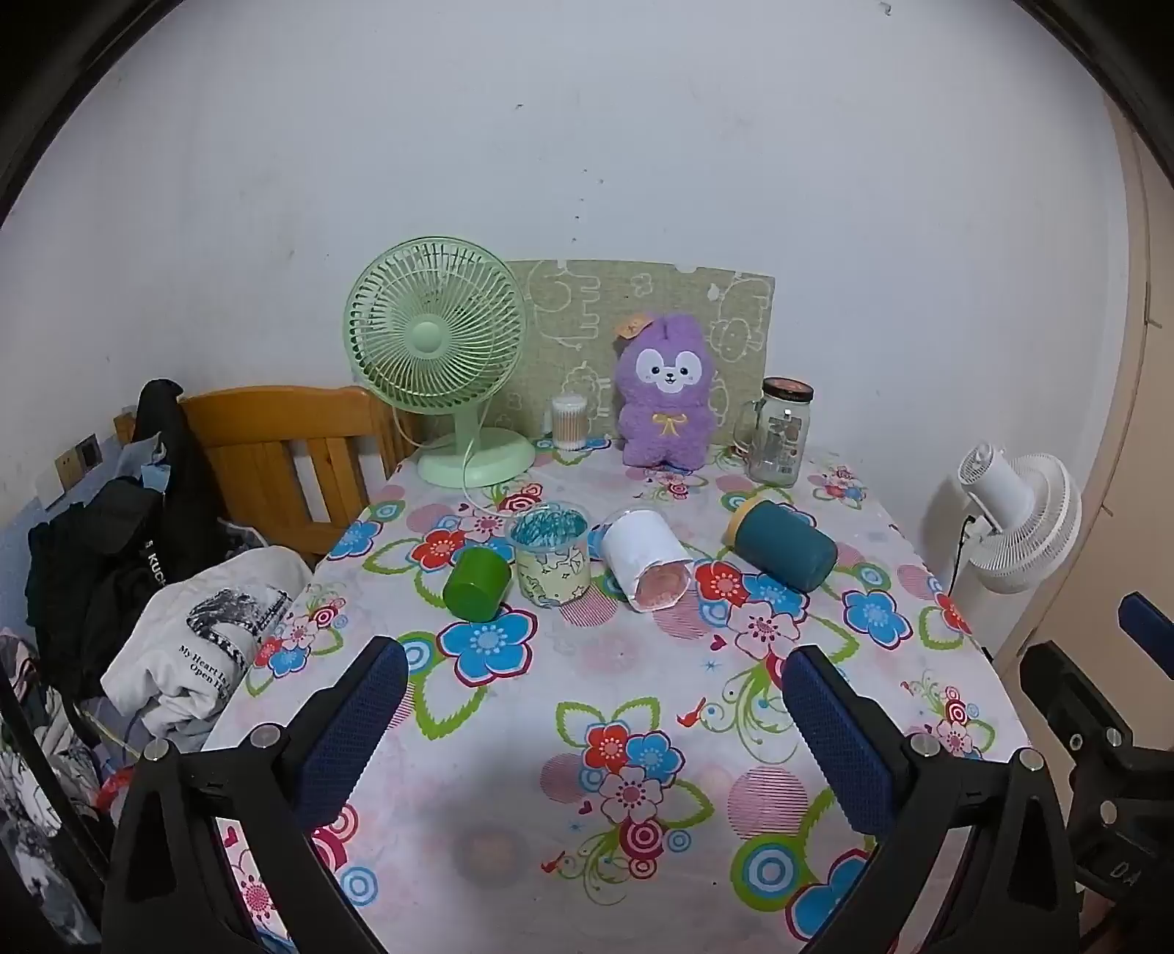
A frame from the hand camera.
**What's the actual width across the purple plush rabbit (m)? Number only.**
0.126

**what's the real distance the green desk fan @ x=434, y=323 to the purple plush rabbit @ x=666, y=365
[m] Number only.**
0.316

